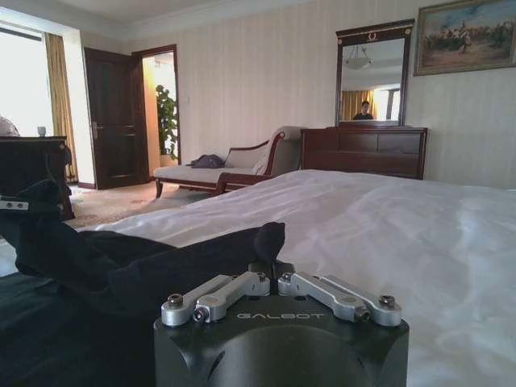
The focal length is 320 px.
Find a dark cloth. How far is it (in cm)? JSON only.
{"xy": [208, 161], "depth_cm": 412.0}
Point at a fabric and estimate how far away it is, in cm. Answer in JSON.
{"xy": [58, 80], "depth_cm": 463.2}
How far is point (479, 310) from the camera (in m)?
0.396
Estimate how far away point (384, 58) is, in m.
3.126
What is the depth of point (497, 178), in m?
2.858
